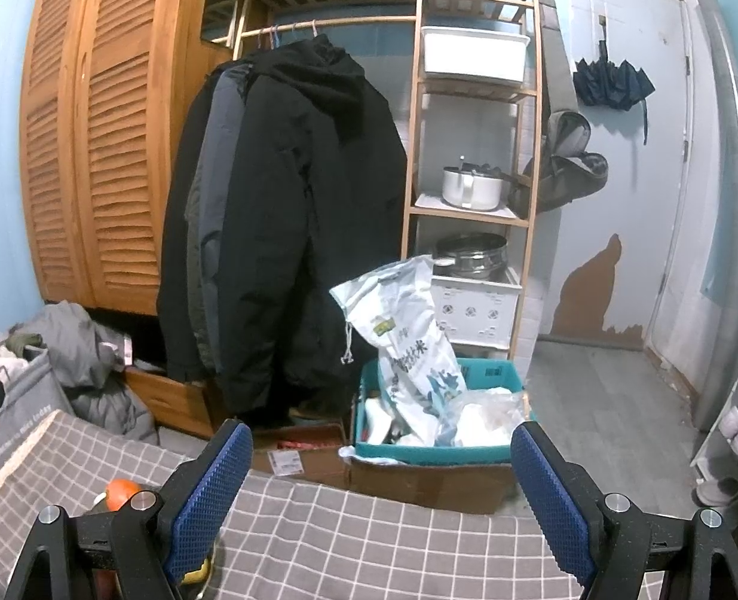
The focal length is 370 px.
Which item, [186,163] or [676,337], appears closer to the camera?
[186,163]

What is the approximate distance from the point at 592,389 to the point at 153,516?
161.0 cm

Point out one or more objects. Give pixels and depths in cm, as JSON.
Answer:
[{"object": "cloth", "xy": [398, 570], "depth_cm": 37.3}]

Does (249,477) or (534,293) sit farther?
(534,293)

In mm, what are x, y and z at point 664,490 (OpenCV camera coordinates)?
(948, 590, 777)

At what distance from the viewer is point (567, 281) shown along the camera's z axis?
1560 mm

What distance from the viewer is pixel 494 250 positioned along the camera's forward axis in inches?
35.52

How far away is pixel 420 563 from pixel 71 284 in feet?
3.916

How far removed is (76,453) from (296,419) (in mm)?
627

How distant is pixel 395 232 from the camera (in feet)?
2.901

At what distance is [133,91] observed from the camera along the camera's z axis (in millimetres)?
630

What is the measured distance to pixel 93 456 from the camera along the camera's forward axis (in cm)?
48.5

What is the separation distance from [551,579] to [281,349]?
0.681 meters

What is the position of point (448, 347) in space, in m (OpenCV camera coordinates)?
(0.172, 0.102, 0.781)

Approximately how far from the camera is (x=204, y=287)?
68.2 centimetres

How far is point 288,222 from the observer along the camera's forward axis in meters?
0.654

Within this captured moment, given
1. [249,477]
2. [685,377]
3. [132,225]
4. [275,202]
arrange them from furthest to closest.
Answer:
[685,377] > [132,225] > [275,202] > [249,477]

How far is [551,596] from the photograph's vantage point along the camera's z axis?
1.026ft
